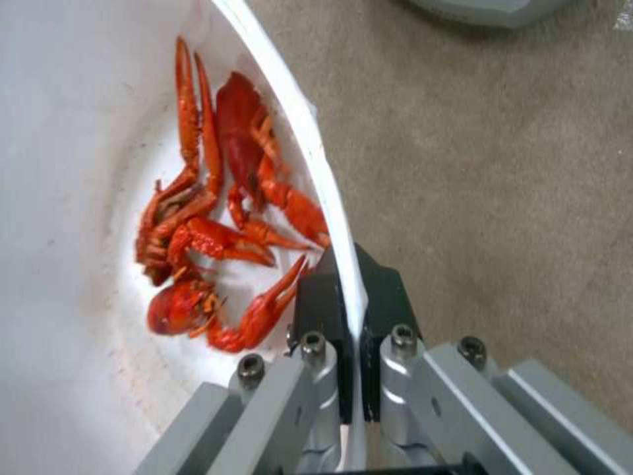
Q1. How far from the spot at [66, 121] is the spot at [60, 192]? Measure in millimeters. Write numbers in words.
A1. Thirty-four millimetres.

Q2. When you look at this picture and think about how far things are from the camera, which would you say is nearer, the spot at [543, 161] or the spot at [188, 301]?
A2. The spot at [188, 301].

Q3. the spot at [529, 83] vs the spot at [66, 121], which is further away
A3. The spot at [529, 83].

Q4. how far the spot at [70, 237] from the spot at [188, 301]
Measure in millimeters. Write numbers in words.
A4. Eighty-seven millimetres.

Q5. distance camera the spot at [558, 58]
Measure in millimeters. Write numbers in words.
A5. Five hundred seventy-six millimetres.

